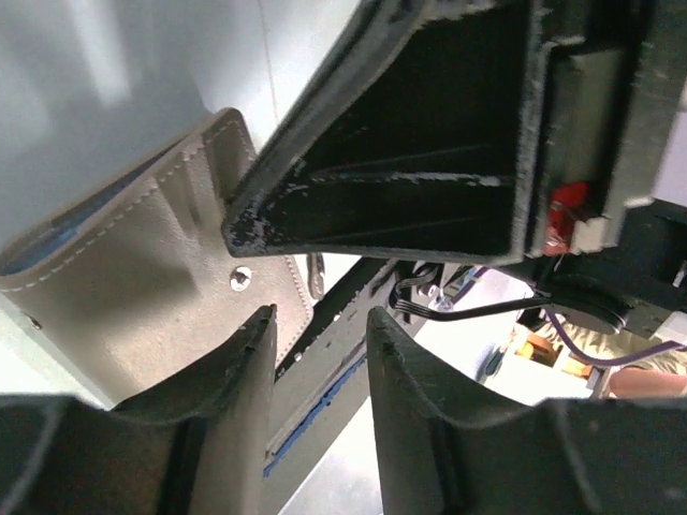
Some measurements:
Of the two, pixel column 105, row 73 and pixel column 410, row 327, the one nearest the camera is pixel column 105, row 73.
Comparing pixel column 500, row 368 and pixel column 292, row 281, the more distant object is pixel column 500, row 368.
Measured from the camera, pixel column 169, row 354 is 14.0cm away.
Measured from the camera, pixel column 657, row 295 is 27.2cm away.
